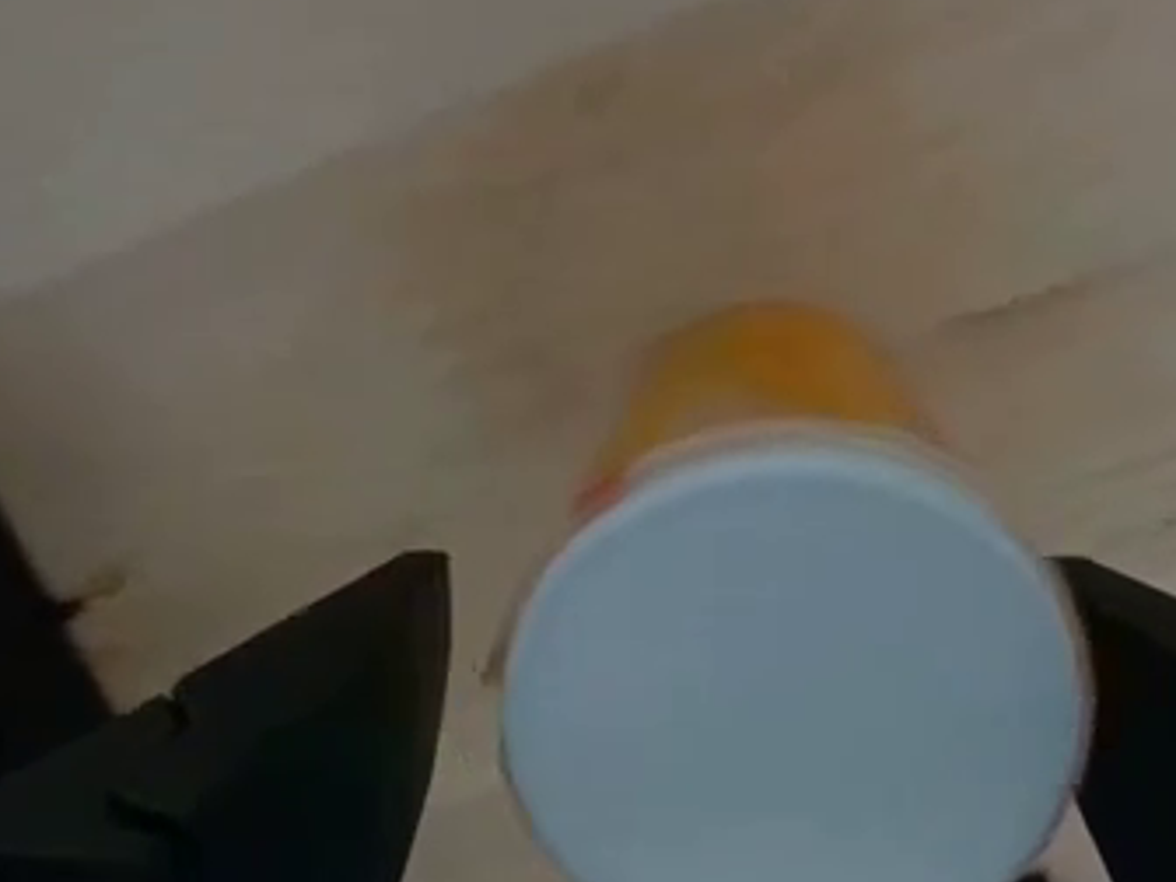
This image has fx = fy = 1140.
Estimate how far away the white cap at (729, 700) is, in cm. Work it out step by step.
Real size ≈ 4.0 cm
Opposite edges: (505, 700), (1086, 700)
Size in the image = 1086 - 505 = 581 px
Distance = focal length · real size / size in the image = 1140 · 4.0 / 581 = 7.8 cm
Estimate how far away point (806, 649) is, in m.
0.077
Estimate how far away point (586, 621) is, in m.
0.077
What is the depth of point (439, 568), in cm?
10.5
